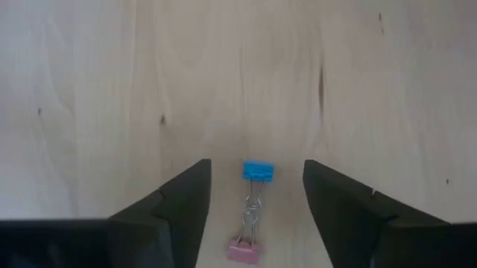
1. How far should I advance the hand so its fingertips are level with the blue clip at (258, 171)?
Approx. 1.5 centimeters
